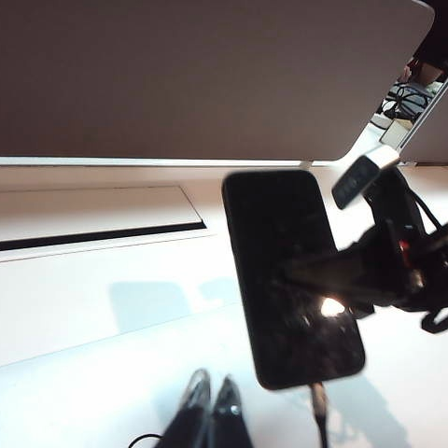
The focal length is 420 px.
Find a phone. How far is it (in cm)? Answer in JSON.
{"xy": [304, 333], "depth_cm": 29.1}
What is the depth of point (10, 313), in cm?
39.2
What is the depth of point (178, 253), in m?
0.538
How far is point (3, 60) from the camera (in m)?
0.422
